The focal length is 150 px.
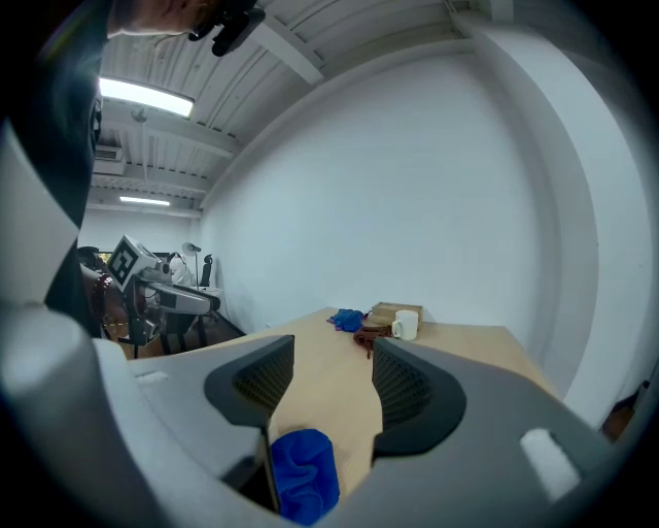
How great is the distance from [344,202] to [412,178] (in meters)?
0.430

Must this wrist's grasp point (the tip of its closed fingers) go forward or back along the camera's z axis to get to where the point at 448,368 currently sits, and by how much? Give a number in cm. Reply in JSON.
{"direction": "back", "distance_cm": 5.3}

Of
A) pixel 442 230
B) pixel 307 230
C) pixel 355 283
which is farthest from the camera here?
pixel 307 230

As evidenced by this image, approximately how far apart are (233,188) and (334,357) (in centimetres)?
299.6

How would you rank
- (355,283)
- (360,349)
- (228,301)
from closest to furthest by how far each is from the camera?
(360,349)
(355,283)
(228,301)

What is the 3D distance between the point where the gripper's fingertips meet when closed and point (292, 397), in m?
0.318

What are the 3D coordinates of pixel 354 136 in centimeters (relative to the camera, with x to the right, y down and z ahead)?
(16.2, -83.8, 88.6)

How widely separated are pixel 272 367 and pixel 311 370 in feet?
1.291

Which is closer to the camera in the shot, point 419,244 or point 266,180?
point 419,244

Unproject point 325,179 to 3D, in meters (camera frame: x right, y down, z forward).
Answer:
(-0.035, -0.582, 1.053)

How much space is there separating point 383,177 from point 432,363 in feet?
3.044

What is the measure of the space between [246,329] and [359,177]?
2366mm

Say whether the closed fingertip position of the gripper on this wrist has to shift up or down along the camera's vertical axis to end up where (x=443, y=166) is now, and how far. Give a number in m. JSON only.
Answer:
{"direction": "up", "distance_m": 0.512}

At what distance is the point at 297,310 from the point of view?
1.300m

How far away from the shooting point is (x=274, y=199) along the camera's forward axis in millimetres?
1483

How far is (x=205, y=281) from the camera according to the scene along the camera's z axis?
278.2 cm

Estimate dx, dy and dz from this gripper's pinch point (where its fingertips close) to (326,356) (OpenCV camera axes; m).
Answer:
(-0.006, 0.261, 0.355)

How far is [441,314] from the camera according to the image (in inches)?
24.71

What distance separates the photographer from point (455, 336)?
473 mm

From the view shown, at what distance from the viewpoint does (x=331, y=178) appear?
1025mm

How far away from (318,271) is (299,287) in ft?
0.885

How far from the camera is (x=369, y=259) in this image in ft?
2.846

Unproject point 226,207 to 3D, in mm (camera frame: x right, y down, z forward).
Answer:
(-1970, -986, 2523)

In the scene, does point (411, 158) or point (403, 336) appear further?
point (411, 158)

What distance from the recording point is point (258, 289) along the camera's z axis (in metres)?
1.726

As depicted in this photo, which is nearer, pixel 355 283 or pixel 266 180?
pixel 355 283

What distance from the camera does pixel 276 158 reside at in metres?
1.482
